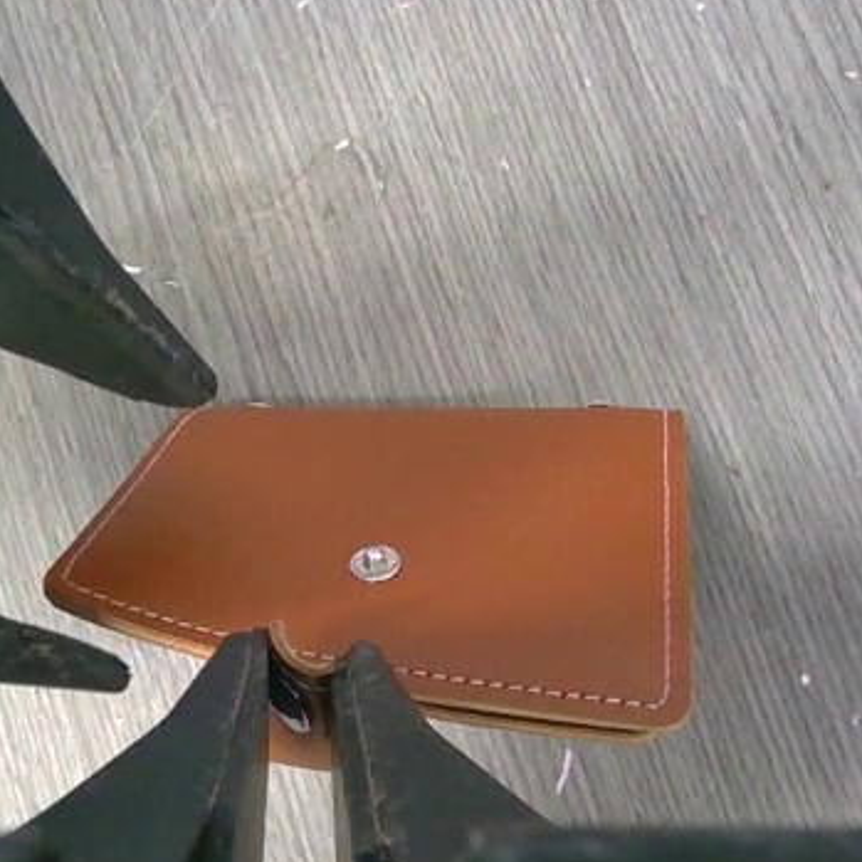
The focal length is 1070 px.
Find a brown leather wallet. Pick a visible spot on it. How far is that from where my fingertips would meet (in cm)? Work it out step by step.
Where the fingertips would meet: at (296, 664), depth: about 14.9 cm
Brown leather wallet: at (458, 534), depth: about 18.1 cm
Ahead = object depth - fingertip depth = 18.1 - 14.9 = 3.2 cm
Right of the fingertips: about 2.7 cm
Down from the fingertips: about -1.8 cm
Straight-line distance = sqrt(ahead^2 + right^2 + down^2) = sqrt(3.2^2 + 2.7^2 + (-1.8)^2) = 4.6 cm
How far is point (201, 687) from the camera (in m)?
0.12
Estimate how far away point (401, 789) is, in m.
0.09
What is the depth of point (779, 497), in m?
0.21
